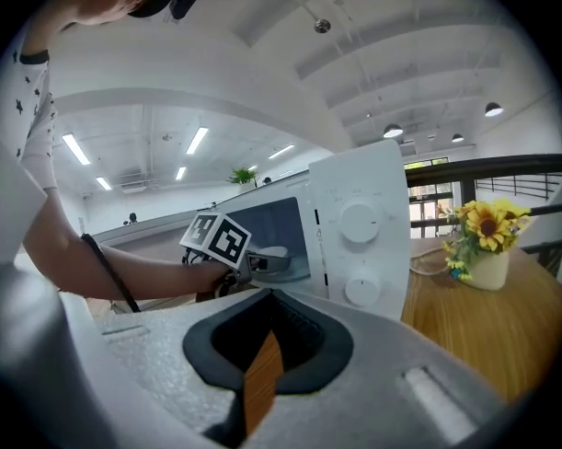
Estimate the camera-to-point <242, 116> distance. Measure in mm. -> 1449 millimetres
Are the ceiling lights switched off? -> No, they're lit
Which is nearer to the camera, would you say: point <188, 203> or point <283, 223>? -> point <283, 223>
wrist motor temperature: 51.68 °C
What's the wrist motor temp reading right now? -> The wrist motor temperature reads 51.68 °C.
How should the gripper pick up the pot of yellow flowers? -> Grip the pot gently, avoid the petals
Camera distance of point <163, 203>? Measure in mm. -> 4653 millimetres
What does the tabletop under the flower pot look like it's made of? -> Wood, or a wood-look finish
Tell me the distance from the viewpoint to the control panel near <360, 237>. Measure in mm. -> 122 millimetres
